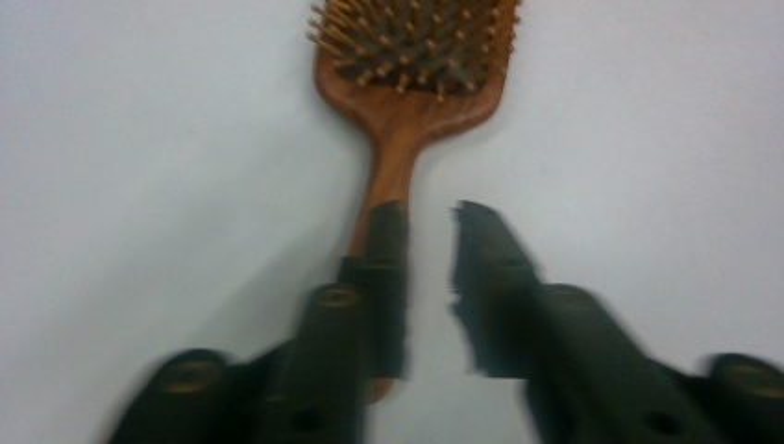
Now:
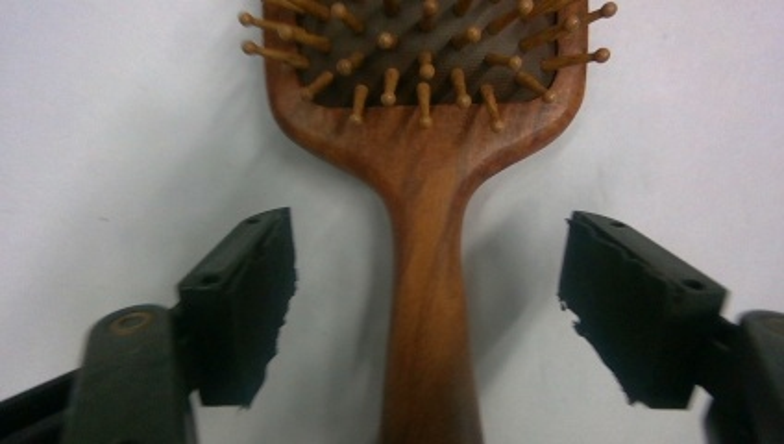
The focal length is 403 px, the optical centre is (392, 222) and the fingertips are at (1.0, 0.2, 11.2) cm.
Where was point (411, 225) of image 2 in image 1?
[383, 156]
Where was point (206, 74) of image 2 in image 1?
[276, 56]
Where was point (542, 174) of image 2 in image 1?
[475, 153]
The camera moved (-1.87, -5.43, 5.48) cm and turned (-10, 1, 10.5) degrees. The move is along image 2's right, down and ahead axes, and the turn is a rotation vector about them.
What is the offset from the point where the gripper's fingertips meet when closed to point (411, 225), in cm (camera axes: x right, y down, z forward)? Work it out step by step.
Match in image 1: (383, 156)
Lens distortion: small
With the camera's turn undone = (383, 156) rotated by (10, -1, -10.5) degrees = (356, 85)
Parallax in y = 85 − 225 = -140 px
Pixels from centre = 85 − 222 = -137 px
Depth = (focal length × move down − pixels from centre × move ahead) ÷ parallax = (403 × (-5.43) − (-137) × 5.48) ÷ (-140) = (-2188.29 − (-750.76)) ÷ (-140) = -1437.53 ÷ (-140) = 10.3 cm
Right of the camera = (x − centre x) × depth ÷ focal length = (411 − 392) × 10.3 ÷ 403 = 0.5 cm
Down from the camera = (y − centre y) × depth ÷ focal length = (225 − 222) × 10.3 ÷ 403 = 0.1 cm
From the fingertips = (right, down, depth) − fingertips = (0.5, 0.1, 10.3) − (1.0, 0.2, 11.2) = (-0.5, -0.1, -0.9) cm
Between the fingers? yes
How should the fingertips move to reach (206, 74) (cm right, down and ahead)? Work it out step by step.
Match in image 1: (276, 56)
Lens distortion: small
With the camera's turn undone = (276, 56) rotated by (10, -1, -10.5) degrees = (220, -6)
Parallax in y = -6 − 74 = -80 px
Pixels from centre = -6 − 222 = -228 px
Depth = (focal length × move down − pixels from centre × move ahead) ÷ parallax = (403 × (-5.43) − (-228) × 5.48) ÷ (-80) = (-2188.29 − (-1249.44)) ÷ (-80) = -938.85 ÷ (-80) = 11.7 cm
Right of the camera = (x − centre x) × depth ÷ focal length = (206 − 392) × 11.7 ÷ 403 = -5.4 cm
Down from the camera = (y − centre y) × depth ÷ focal length = (74 − 222) × 11.7 ÷ 403 = -4.3 cm
From the fingertips = (right, down, depth) − fingertips = (-5.4, -4.3, 11.7) − (1.0, 0.2, 11.2) = (-6.4, -4.5, 0.5) cm
Between the fingers? no
